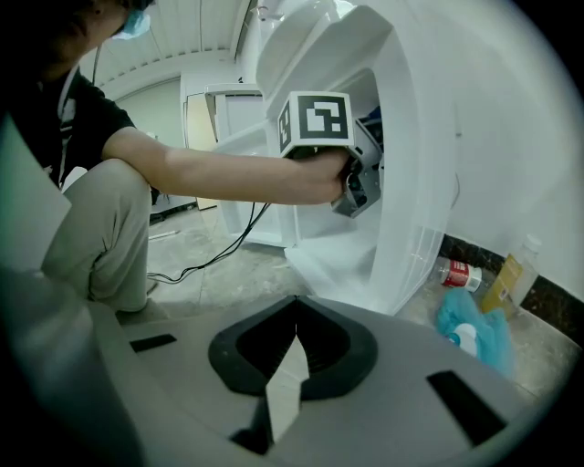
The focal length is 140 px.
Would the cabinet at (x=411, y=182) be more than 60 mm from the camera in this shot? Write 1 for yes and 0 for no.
1
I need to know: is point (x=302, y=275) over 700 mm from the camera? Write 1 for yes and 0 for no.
0
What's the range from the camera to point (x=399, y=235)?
122 mm
